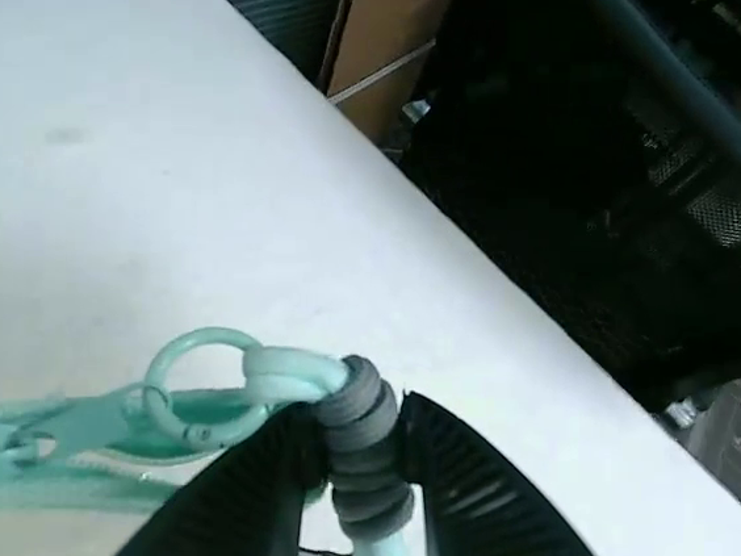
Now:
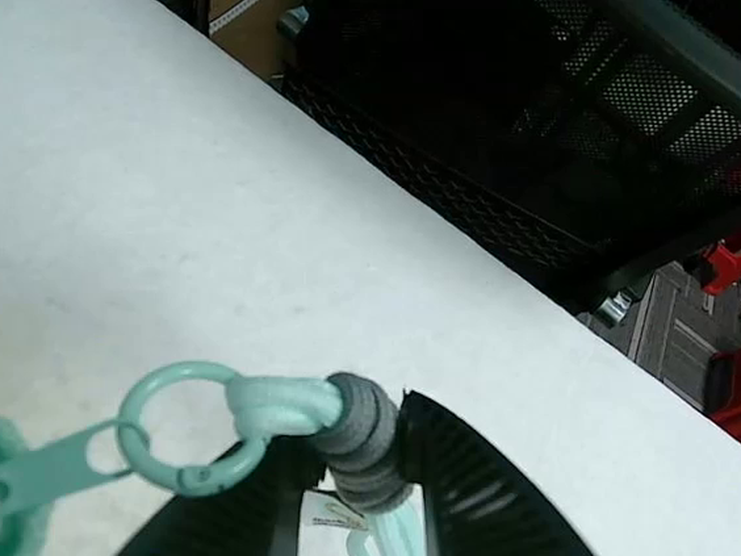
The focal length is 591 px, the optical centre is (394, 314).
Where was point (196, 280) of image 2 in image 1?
[322, 328]
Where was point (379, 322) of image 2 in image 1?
[470, 389]
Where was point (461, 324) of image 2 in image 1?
[543, 403]
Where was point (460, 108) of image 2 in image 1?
[559, 208]
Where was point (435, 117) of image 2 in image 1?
[534, 212]
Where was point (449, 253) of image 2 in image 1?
[538, 336]
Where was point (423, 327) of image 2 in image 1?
[509, 401]
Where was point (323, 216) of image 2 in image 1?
[432, 287]
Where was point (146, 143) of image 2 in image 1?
[296, 207]
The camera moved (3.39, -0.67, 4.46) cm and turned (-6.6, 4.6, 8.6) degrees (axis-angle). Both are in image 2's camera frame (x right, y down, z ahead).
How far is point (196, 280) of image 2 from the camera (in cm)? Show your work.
Match in image 1: (322, 328)
Lens distortion: small
With the camera's turn undone = (322, 328) rotated by (6.6, -4.6, -8.6) degrees = (271, 274)
Disparity in x = 271 - 196 = 75 px
Pixels from centre = 271 - 394 = -123 px
Depth = (focal length · move right - pixels from centre · move ahead) / disparity = (591 · 3.39 - (-123) · 4.46) / 75 = (2003.49 - (-548.58)) / 75 = 2552.07 / 75 = 34.0 cm
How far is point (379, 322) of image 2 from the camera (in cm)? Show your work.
Match in image 1: (470, 389)
Lens distortion: small
With the camera's turn undone = (470, 389) rotated by (6.6, -4.6, -8.6) degrees = (427, 312)
Disparity in x = 427 - 379 = 48 px
Pixels from centre = 427 - 394 = 33 px
Depth = (focal length · move right - pixels from centre · move ahead) / disparity = (591 · 3.39 - 33 · 4.46) / 48 = (2003.49 - 147.18) / 48 = 1856.31 / 48 = 38.7 cm
